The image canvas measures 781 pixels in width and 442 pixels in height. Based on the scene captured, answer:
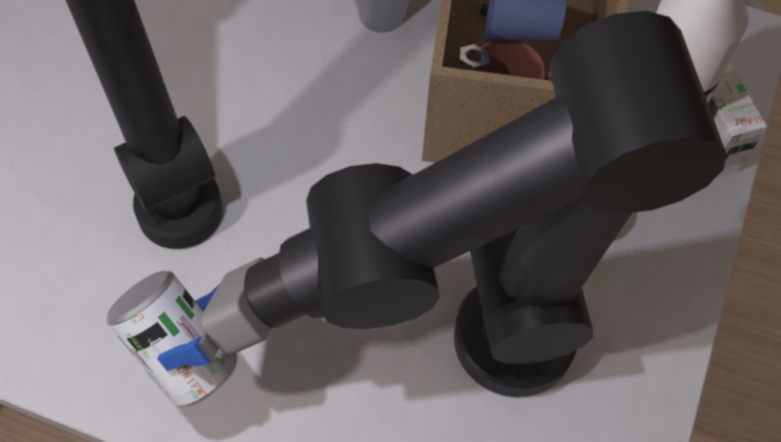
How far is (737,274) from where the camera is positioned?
7.145ft

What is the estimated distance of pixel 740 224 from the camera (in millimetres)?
1165

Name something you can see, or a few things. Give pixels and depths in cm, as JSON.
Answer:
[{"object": "can", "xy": [165, 328], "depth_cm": 90.4}]

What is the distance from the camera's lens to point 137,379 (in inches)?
41.68

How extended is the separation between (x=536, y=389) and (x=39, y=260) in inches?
22.03

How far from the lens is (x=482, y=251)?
97.5 centimetres

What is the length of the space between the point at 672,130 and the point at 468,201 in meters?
0.168

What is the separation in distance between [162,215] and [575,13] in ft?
1.922

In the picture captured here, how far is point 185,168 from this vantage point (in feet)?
3.391

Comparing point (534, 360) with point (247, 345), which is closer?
point (247, 345)

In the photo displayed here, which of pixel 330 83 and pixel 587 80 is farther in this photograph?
pixel 330 83

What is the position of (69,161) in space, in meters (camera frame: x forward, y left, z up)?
(1.183, 0.374, 0.069)

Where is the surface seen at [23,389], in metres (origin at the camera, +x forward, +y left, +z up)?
(1.051, 0.380, -0.175)

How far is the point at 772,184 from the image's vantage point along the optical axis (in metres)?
2.289

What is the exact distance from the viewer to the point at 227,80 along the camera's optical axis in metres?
1.244

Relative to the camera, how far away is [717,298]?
1120mm

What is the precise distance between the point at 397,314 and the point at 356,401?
227 mm
